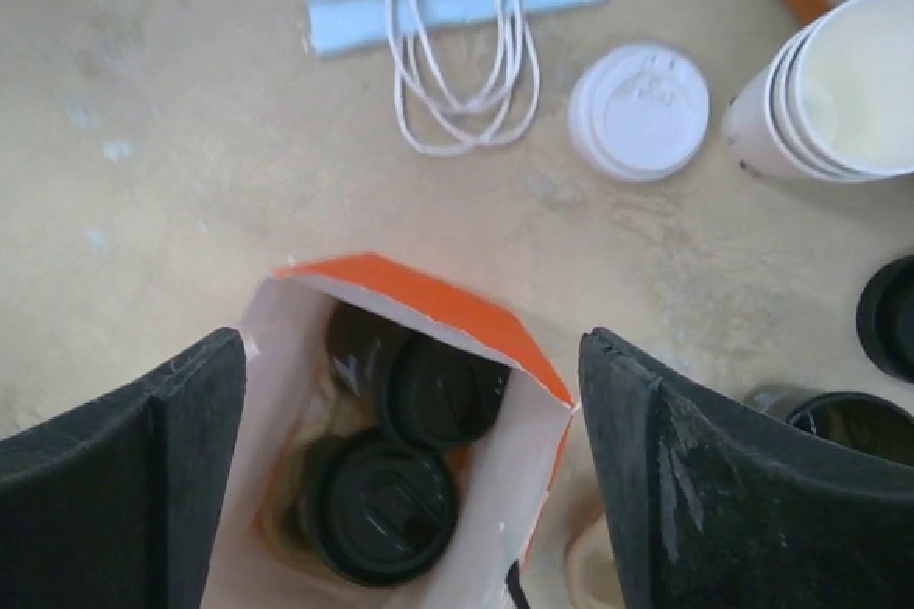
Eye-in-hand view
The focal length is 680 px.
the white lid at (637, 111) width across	9.0cm
